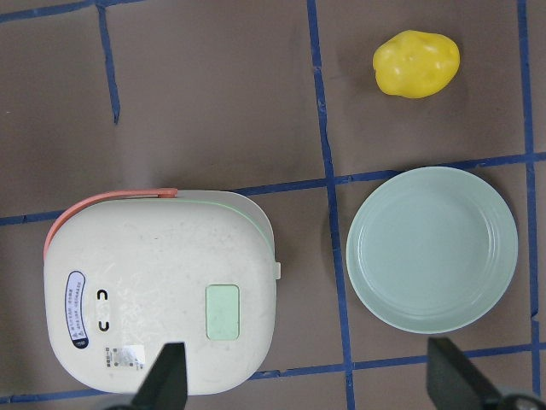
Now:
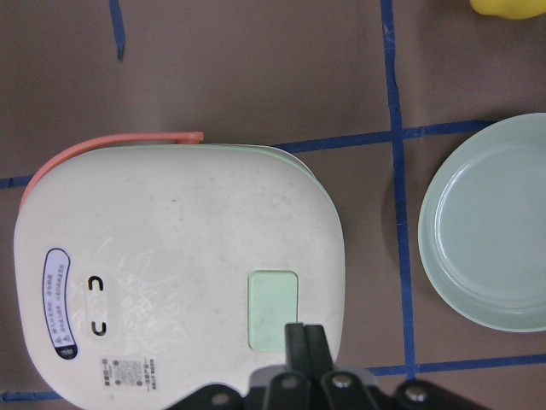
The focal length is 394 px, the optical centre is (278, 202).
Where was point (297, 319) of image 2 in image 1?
[239, 318]
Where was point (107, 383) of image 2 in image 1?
[109, 365]
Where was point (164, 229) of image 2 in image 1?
[149, 257]
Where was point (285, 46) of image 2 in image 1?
[243, 115]
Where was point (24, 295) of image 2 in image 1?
[51, 304]
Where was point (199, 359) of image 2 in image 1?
hidden
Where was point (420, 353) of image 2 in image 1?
[355, 353]
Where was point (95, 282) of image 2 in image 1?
[101, 294]
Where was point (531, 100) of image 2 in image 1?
[429, 155]
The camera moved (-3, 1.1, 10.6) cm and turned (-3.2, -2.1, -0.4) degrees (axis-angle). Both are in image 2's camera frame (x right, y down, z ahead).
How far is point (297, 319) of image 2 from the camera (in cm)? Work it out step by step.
Match in image 1: (239, 318)
Lens distortion: small
Corrected for the turn = (239, 318) rotated by (3.2, 2.1, 0.4) degrees = (253, 294)
Shift in x = 253 - 297 = -44 px
Pixels from centre = 253 - 278 = -25 px
Depth = (focal length * move right - pixels from centre * move ahead) / shift = (394 * (-3) - (-25) * 10.6) / (-44) = (-1182 - (-265)) / (-44) = -917 / (-44) = 20.8 cm
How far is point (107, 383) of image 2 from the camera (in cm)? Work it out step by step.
Match in image 1: (109, 365)
Lens distortion: small
Corrected for the turn = (109, 365) rotated by (3.2, 2.1, 0.4) degrees = (128, 337)
Shift in y = 337 - 383 = -46 px
Pixels from centre = 337 - 202 = 135 px
Depth = (focal length * move down - pixels from centre * move ahead) / shift = (394 * 1.1 - 135 * 10.6) / (-46) = (433.4 - 1431) / (-46) = -997.6 / (-46) = 21.7 cm
